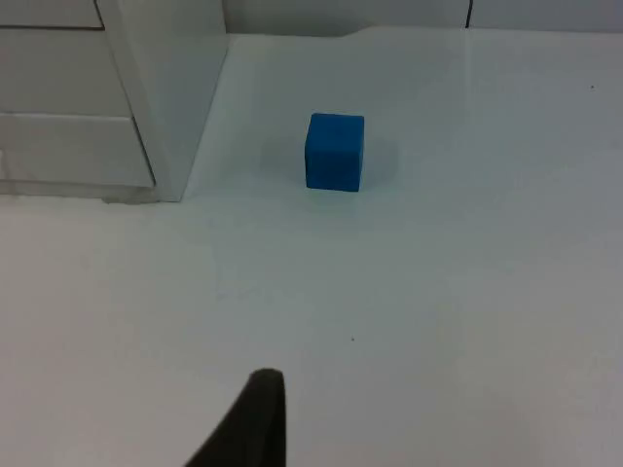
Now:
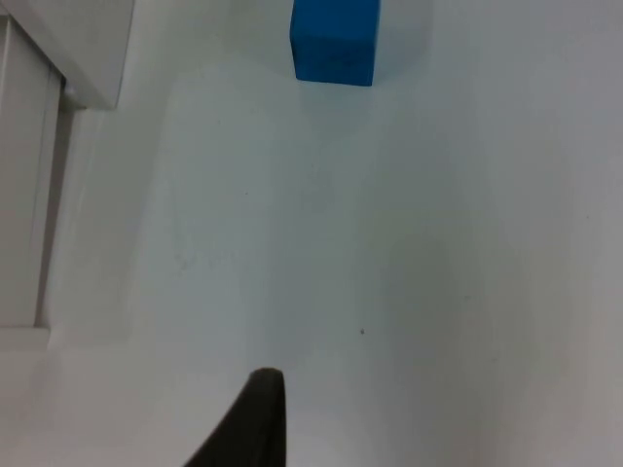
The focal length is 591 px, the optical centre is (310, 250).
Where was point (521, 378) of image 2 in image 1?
[473, 375]
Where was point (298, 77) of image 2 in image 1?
[308, 185]
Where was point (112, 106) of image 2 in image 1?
[178, 200]
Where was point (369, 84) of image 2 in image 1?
[357, 190]
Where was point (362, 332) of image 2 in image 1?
[352, 342]
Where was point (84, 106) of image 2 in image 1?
[158, 200]
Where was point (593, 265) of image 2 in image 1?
[521, 301]
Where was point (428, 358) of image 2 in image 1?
[402, 360]
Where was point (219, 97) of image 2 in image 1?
[253, 197]
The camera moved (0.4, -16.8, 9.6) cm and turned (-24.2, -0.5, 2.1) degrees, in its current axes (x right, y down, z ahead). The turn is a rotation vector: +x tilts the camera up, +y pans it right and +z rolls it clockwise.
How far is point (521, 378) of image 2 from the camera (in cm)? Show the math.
Same point in image 1: (473, 375)
Lens distortion: small
With the camera's turn undone = (473, 375) rotated by (24.2, 0.5, -2.1) degrees = (479, 115)
Disparity in y = 115 - 378 = -263 px
Pixels from centre = 115 - 250 = -135 px
Depth = (focal length * move down - pixels from centre * move ahead) / disparity = (591 * (-16.8) - (-135) * 9.6) / (-263) = (-9928.8 - (-1296)) / (-263) = -8632.8 / (-263) = 32.8 cm
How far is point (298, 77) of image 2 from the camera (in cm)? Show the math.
Same point in image 1: (308, 185)
Lens distortion: small
With the camera's turn undone = (308, 185) rotated by (24.2, 0.5, -2.1) degrees = (305, -98)
Disparity in y = -98 - 77 = -175 px
Pixels from centre = -98 - 250 = -348 px
Depth = (focal length * move down - pixels from centre * move ahead) / disparity = (591 * (-16.8) - (-348) * 9.6) / (-175) = (-9928.8 - (-3340.8)) / (-175) = -6588 / (-175) = 37.6 cm
